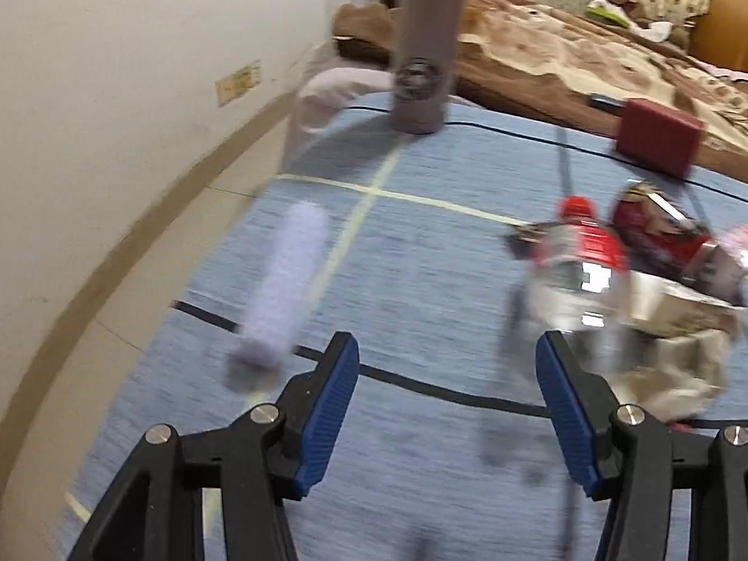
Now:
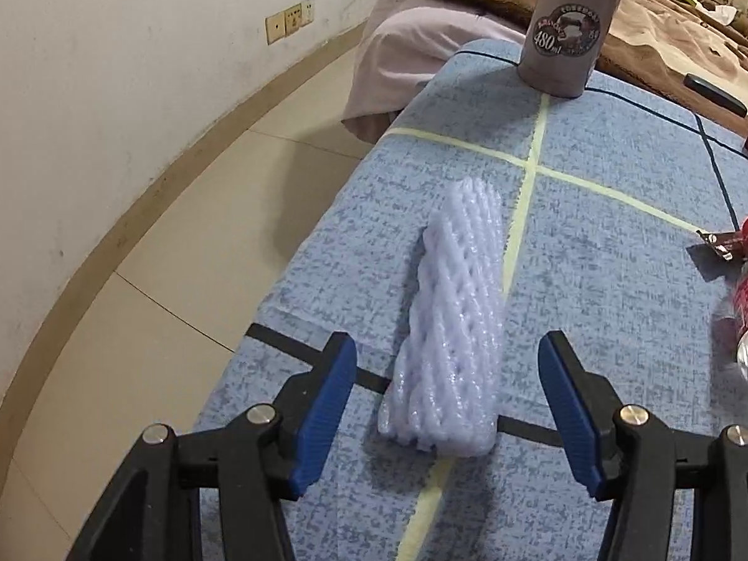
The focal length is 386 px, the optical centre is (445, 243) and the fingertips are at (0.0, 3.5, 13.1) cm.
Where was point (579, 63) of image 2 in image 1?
[431, 104]
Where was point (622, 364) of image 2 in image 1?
[407, 319]
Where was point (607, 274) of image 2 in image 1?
[411, 260]
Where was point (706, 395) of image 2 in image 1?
[495, 346]
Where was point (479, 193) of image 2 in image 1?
[309, 213]
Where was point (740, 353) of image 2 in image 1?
[530, 311]
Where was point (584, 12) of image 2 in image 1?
[424, 62]
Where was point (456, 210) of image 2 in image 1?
[283, 222]
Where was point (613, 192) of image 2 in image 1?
[436, 201]
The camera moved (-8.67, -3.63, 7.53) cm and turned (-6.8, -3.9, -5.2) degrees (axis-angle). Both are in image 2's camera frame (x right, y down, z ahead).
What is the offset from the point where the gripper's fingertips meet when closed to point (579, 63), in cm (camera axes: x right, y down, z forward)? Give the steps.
Match in image 1: (431, 104)
Lens distortion: too large to triangulate
Depth by eye ≈ 27.4 cm
Right of the camera ≈ 10.9 cm
Down from the camera ≈ -14.5 cm
From the fingertips = (right, down, depth) − fingertips = (10.9, -14.5, 27.4) − (0.0, 3.5, 13.1) = (10.9, -18.0, 14.3) cm
Is that point where the fingertips would close? no
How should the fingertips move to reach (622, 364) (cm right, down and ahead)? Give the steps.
Match in image 1: (407, 319)
Lens distortion: too large to triangulate
Depth by eye ≈ 15.1 cm
Right of the camera ≈ 7.8 cm
Down from the camera ≈ 5.3 cm
From the fingertips = (right, down, depth) − fingertips = (7.8, 5.3, 15.1) − (0.0, 3.5, 13.1) = (7.8, 1.8, 2.0) cm
Is that point where the fingertips would close? no
